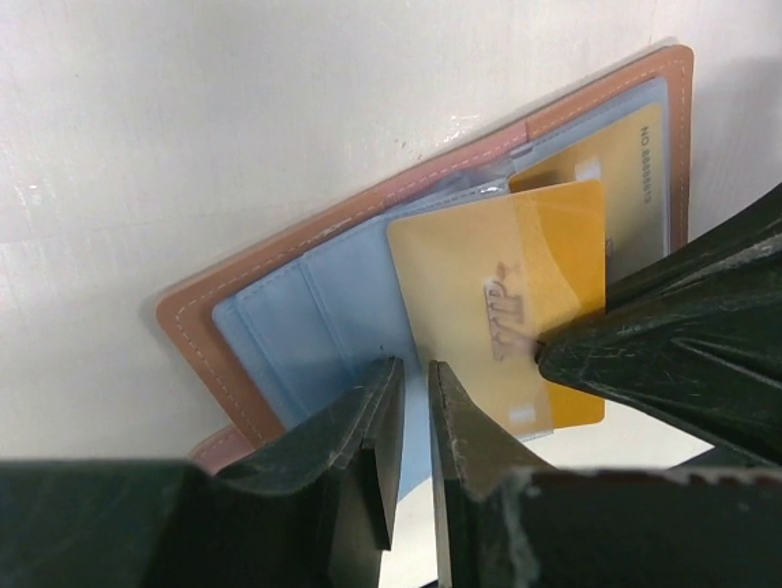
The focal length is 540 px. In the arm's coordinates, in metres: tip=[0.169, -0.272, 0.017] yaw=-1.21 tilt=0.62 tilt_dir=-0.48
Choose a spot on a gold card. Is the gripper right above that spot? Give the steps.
Gold card: at (491, 304)
Where the gripper would land: (405, 358)
Error right in the picture: about 0.025 m
Error up in the picture: about 0.014 m
Picture right, in the arm's axes = (cos(yaw), sin(yaw)) = (cos(-1.21), sin(-1.21)) = (0.353, -0.936)
Picture up, in the arm's axes = (-sin(yaw), cos(yaw)) = (0.936, 0.353)
Move = error right * picture right + error up * picture up = 0.025 * (0.353, -0.936) + 0.014 * (0.936, 0.353) = (0.022, -0.018) m
Target = tip + move = (0.169, -0.272) + (0.022, -0.018) = (0.191, -0.290) m
Distance to move = sqrt(0.022^2 + (-0.018)^2) = 0.028 m
Lined up (within 0.02 m)? 0.028 >= 0.02, so no
